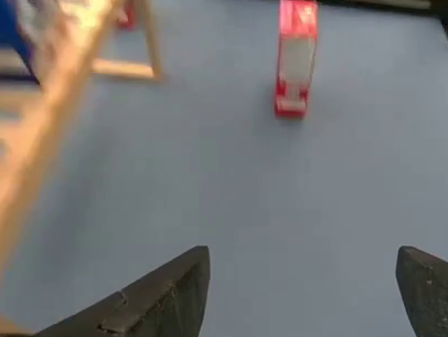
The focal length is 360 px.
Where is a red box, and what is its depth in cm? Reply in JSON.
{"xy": [295, 83], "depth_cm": 42.9}
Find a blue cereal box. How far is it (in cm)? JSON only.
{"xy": [0, 31], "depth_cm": 19.6}
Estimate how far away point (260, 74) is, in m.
0.52
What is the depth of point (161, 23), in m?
0.56
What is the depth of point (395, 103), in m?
0.52
